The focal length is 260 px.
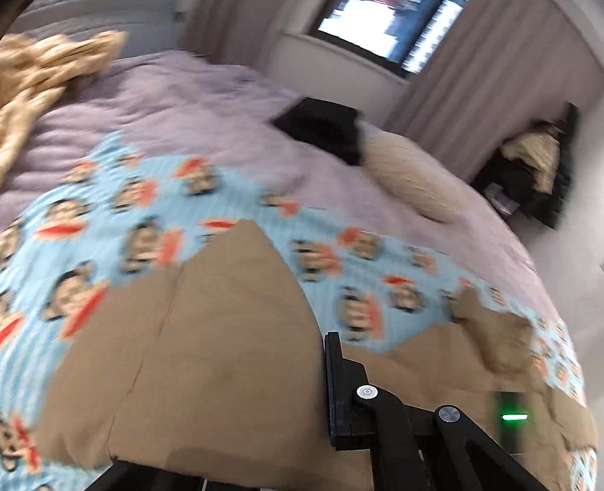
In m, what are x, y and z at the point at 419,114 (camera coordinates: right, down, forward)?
(0.734, -0.864, 1.422)

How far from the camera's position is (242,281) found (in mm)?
120

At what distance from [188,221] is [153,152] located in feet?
0.80

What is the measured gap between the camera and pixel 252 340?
0.10 meters

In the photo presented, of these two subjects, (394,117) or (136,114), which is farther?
(394,117)

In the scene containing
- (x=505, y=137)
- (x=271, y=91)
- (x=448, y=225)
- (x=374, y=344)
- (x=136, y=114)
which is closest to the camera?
(x=374, y=344)

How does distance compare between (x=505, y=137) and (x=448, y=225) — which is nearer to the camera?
(x=448, y=225)

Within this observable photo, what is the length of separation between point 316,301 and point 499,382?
0.34 metres

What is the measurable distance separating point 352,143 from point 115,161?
63.0cm

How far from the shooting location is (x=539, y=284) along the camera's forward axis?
29.31 inches

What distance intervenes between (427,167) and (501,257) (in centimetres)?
45.2

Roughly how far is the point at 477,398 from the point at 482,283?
0.37 meters

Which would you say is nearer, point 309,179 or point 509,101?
point 309,179

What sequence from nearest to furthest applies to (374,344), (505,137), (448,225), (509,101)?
(374,344)
(448,225)
(509,101)
(505,137)

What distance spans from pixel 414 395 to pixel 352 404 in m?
0.24

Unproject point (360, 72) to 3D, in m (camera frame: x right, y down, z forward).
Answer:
(0.357, -1.139, 1.423)

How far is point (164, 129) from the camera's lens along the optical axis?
523 mm

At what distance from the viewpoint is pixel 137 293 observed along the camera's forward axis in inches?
4.83

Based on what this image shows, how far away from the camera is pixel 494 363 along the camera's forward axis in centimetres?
30.4

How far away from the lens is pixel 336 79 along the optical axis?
1475 mm

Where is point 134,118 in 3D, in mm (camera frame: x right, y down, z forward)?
(-417, -326, 505)

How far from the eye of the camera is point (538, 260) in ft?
4.40

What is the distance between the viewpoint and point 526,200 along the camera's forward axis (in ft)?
4.34
